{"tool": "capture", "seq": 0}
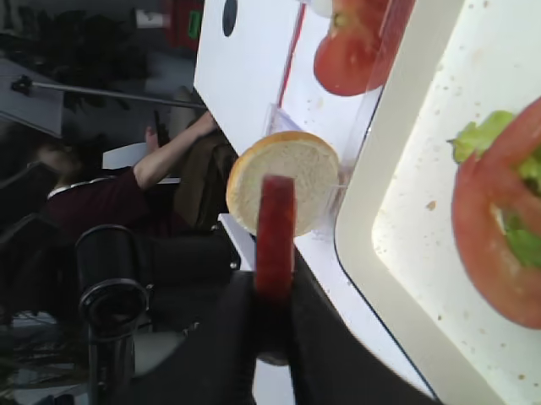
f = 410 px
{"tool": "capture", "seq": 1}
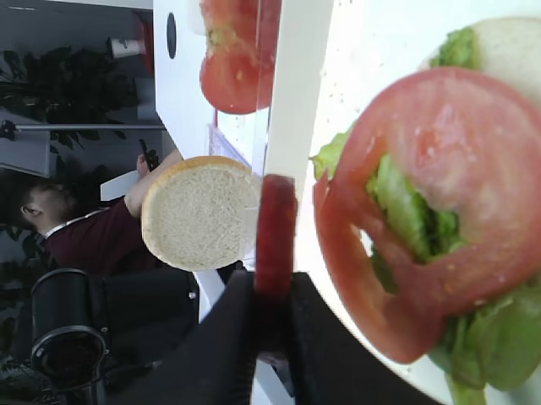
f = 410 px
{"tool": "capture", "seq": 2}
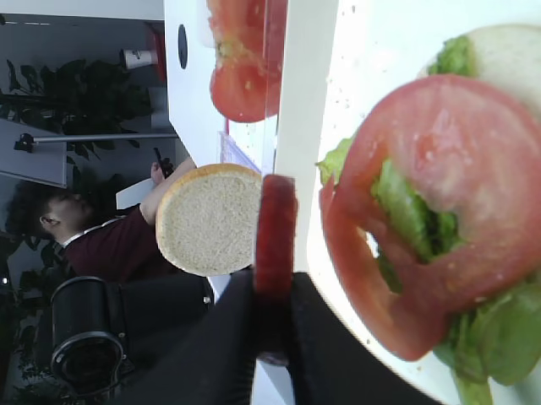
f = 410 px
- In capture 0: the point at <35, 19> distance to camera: 265.9 cm
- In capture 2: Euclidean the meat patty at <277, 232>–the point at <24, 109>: 321.8 cm
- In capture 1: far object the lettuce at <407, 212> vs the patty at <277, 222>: The lettuce
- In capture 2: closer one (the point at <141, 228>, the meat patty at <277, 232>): The meat patty at <277, 232>
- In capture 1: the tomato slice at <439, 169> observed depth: 11.0 cm
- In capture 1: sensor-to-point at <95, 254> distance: 136.3 cm
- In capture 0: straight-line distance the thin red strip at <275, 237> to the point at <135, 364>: 42.7 cm
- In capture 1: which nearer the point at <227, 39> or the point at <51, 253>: The point at <227, 39>
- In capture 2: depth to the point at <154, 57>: 161.5 cm
